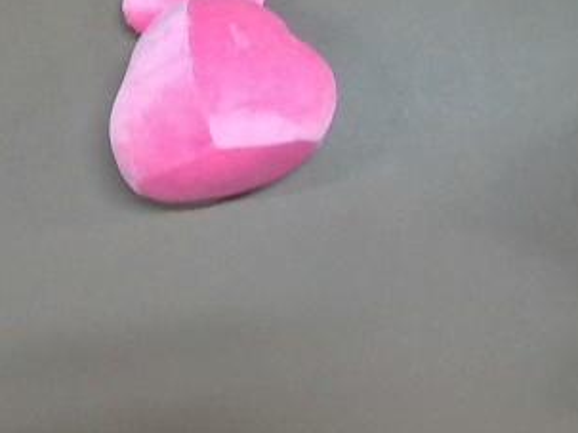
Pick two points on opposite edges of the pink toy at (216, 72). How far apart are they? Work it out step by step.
Real span: about 16.3 cm
Opposite edges: (115, 103), (309, 45)
Apparent span = sqrt((309 - 115)^2 + (103 - 45)^2) = 202 px
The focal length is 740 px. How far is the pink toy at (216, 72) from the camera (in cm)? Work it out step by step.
Distance from the camera = focal length * real span / apparent span = 740 * 16.3 / 202 = 59.7 cm
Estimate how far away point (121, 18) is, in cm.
67.4
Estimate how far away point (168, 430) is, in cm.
74.3
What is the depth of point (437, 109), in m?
0.68
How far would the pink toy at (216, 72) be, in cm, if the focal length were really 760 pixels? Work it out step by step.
Distance from the camera = focal length * real span / apparent span = 760 * 16.3 / 202 = 61.3 cm
